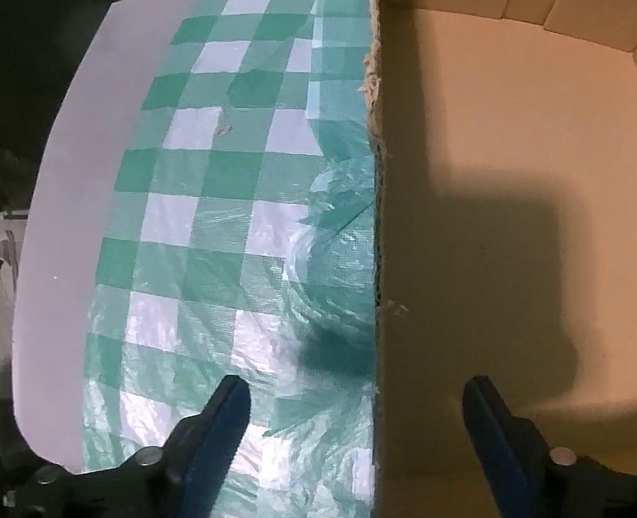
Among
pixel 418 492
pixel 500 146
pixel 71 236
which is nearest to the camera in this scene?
pixel 418 492

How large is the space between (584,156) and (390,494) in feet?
0.725

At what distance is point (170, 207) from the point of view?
8.27 inches

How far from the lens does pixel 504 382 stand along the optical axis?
6.62 inches

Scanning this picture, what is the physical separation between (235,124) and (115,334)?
5.68 inches

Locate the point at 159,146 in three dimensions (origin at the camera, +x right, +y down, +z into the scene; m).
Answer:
(-0.103, -0.072, 0.220)

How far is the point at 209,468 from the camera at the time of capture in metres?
0.079

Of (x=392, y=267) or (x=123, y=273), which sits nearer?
(x=392, y=267)

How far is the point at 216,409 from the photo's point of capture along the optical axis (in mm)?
93

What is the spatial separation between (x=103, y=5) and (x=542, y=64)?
0.376m

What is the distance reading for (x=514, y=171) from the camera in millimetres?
189

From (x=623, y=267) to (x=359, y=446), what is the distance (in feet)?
0.607

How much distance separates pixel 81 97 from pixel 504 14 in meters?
0.325

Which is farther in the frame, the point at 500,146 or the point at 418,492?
the point at 500,146

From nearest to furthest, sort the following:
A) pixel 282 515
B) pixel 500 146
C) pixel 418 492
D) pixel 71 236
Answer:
pixel 418 492
pixel 282 515
pixel 500 146
pixel 71 236

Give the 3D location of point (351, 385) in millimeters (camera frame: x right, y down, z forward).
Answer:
(16, 63, 181)

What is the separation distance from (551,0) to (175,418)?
0.357m

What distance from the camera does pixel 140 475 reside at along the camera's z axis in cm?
6.6

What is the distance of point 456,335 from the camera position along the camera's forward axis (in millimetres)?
176

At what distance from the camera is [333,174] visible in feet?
0.661

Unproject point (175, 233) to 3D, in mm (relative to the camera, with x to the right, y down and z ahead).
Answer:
(-82, -15, 207)

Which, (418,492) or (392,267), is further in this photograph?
(392,267)

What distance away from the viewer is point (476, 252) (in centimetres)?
18.3
